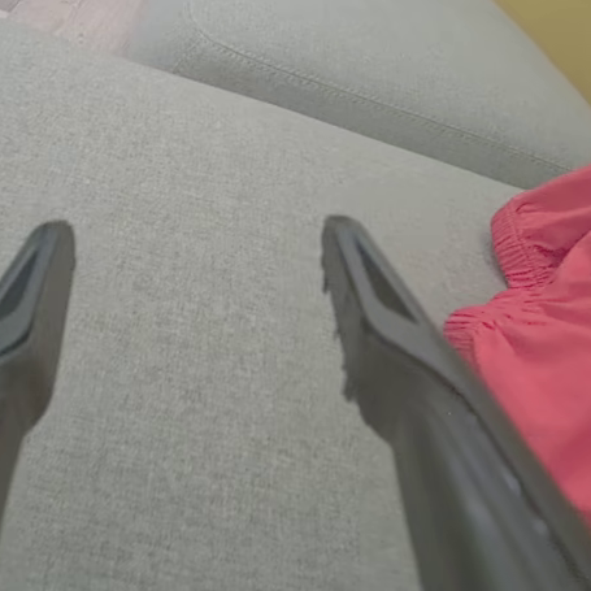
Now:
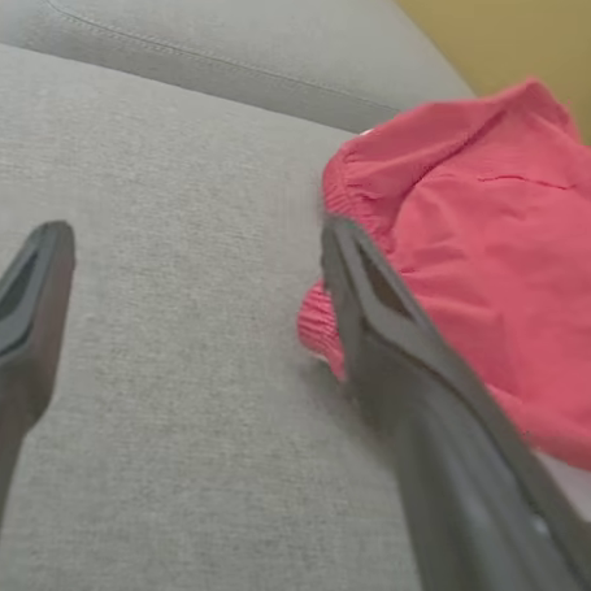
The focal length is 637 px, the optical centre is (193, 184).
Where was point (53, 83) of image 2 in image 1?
[224, 117]
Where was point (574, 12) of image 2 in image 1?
out of view
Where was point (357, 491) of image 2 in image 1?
hidden
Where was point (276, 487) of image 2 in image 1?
hidden
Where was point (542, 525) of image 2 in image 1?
on the gripper
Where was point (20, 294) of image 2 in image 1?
on the gripper
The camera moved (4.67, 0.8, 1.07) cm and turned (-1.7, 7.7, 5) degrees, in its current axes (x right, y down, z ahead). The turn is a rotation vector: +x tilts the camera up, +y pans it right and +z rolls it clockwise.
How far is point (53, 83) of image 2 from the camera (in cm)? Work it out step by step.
In image 1: (224, 117)
Lens distortion: small
Corrected for the turn = (224, 117) rotated by (1.7, -7.7, -5) degrees = (131, 99)
Disparity in x = 131 - 53 = 78 px
Pixels from centre = 131 - 193 = -62 px
Depth = (focal length · move right - pixels from centre · move ahead) / disparity = (637 · 4.67 - (-62) · 1.07) / 78 = (2974.79 - (-66.34)) / 78 = 3041.13 / 78 = 39.0 cm
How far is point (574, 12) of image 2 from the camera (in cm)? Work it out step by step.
In image 1: out of view, so can't triangulate
Depth by eye ≈ 70.7 cm
